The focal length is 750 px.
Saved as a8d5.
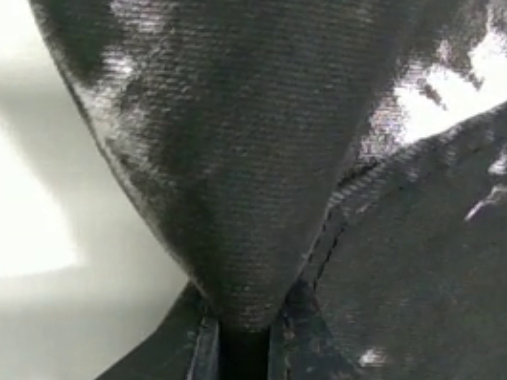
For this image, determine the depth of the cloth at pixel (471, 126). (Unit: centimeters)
roughly 16.7 centimetres
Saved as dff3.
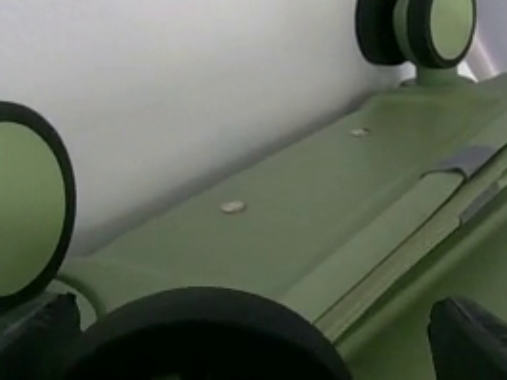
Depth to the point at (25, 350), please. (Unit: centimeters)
roughly 11.9 centimetres
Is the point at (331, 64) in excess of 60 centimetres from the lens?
nope
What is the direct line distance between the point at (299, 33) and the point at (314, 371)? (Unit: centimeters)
roughly 28.5 centimetres
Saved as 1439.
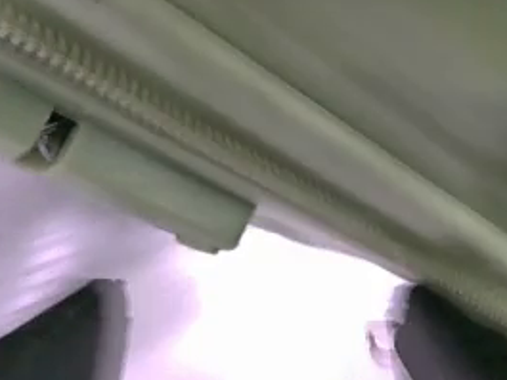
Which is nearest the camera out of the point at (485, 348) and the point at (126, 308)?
the point at (485, 348)
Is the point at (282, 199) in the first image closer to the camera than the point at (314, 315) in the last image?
yep
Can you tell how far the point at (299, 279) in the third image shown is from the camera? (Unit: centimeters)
roughly 27.5 centimetres
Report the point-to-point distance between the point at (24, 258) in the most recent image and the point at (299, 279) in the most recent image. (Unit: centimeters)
roughly 10.0 centimetres
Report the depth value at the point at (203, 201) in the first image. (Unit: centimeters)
roughly 11.8 centimetres
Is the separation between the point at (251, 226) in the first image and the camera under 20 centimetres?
yep
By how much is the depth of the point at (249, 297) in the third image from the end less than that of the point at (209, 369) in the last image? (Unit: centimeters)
13.8 centimetres
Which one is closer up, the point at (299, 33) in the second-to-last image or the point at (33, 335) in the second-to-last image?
the point at (33, 335) in the second-to-last image
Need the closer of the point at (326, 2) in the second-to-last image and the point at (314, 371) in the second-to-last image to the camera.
the point at (314, 371) in the second-to-last image
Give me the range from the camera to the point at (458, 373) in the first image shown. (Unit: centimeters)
roughly 16.7 centimetres
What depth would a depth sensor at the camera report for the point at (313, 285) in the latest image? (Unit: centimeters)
roughly 27.9 centimetres
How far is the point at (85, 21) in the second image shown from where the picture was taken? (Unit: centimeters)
roughly 26.5 centimetres
